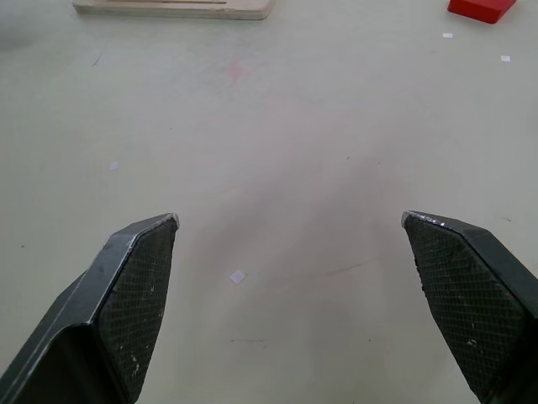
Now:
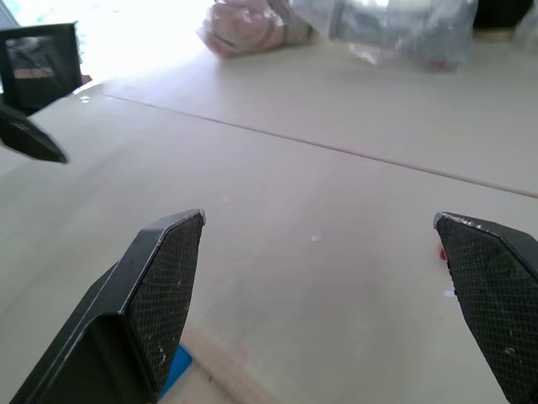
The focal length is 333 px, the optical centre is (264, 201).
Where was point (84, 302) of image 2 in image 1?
on the gripper
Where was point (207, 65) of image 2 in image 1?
out of view
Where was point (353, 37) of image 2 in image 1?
out of view
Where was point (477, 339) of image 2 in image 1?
on the gripper
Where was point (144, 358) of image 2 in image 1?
on the gripper
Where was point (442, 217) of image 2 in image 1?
on the gripper
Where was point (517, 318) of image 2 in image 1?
on the gripper
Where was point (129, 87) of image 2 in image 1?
out of view
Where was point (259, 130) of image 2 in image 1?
out of view
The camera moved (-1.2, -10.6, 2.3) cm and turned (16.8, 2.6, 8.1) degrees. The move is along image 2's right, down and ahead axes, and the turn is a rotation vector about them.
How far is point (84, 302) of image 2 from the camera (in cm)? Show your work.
Same point in image 1: it moves with the camera, so can't triangulate
Depth by eye ≈ 5.9 cm
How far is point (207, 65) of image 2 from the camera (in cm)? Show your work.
Same point in image 1: out of view, so can't triangulate
Depth by eye ≈ 55.4 cm
